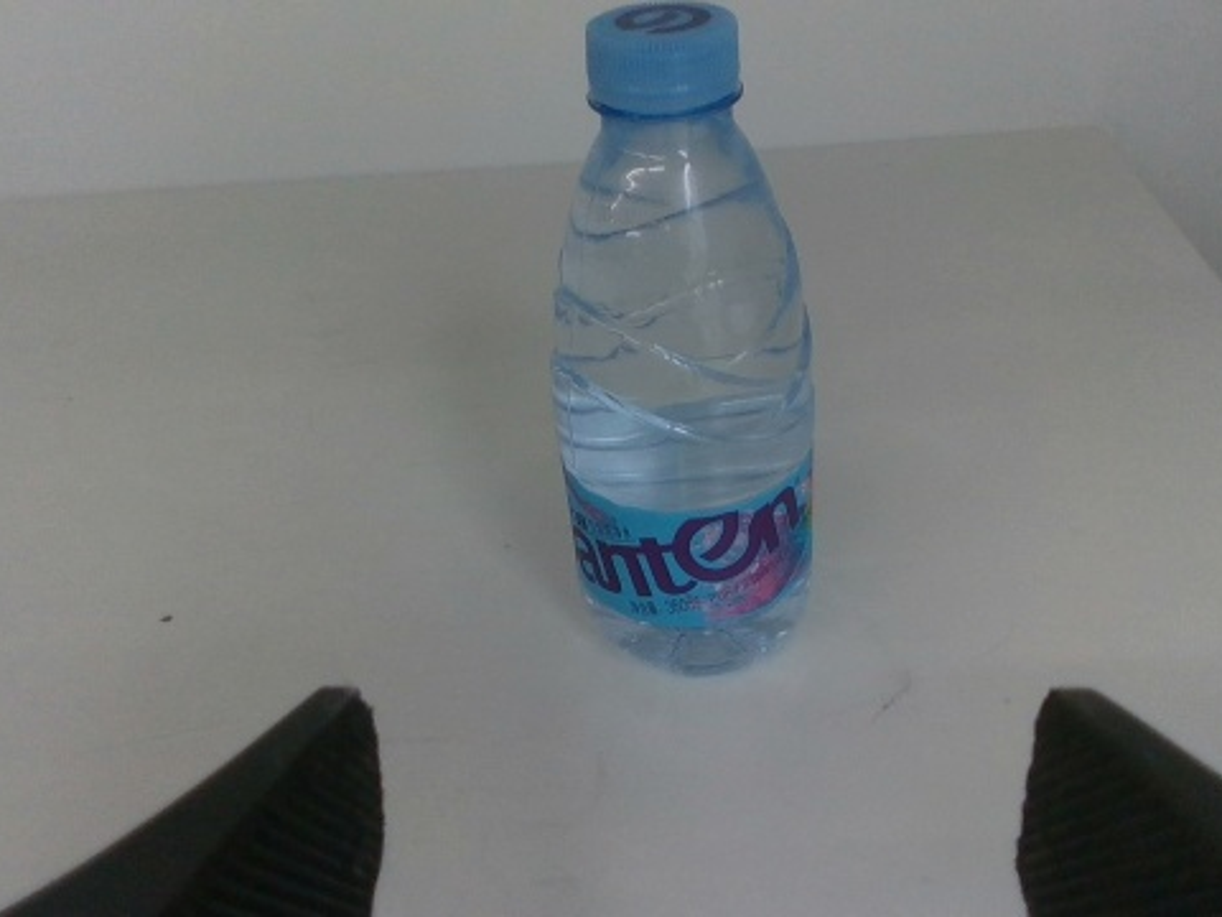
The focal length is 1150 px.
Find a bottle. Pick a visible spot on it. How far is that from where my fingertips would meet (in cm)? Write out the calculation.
Where the fingertips would meet: pixel (707, 765), depth ≈ 11.9 cm
Bottle: pixel (681, 317), depth ≈ 25.4 cm
Ahead = object depth - fingertip depth = 25.4 - 11.9 = 13.5 cm
Right of the fingertips ≈ 0.2 cm
Down from the fingertips ≈ -6.3 cm
Distance = √(ahead² + right² + down²) = √(13.5² + 0.2² + (-6.3)²) = 14.9 cm
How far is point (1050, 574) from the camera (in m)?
0.345
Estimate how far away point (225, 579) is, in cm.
36.8
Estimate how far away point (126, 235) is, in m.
0.589
